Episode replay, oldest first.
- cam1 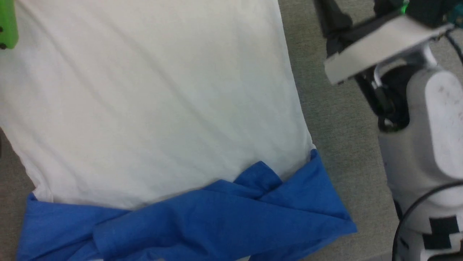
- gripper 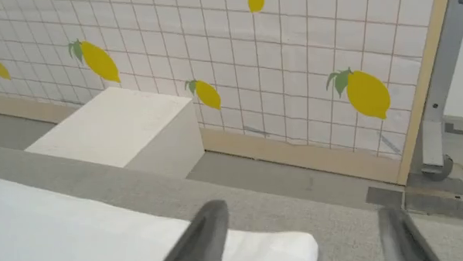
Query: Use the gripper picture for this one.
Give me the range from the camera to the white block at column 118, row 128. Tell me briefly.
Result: Depth: 804mm.
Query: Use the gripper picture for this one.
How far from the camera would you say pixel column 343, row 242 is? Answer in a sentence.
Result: It's roughly 232mm from the lens.
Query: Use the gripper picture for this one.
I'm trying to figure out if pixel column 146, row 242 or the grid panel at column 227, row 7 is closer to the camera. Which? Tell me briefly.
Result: Pixel column 146, row 242, it seems.
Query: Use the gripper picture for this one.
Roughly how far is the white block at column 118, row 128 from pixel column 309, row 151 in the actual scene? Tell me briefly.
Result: Roughly 391mm.
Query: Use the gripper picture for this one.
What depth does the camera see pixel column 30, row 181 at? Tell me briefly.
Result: Somewhere near 326mm.
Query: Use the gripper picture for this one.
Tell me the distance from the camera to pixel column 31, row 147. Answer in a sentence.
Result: I'd say 787mm.
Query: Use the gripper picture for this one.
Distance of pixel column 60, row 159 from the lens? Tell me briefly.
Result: 365mm.
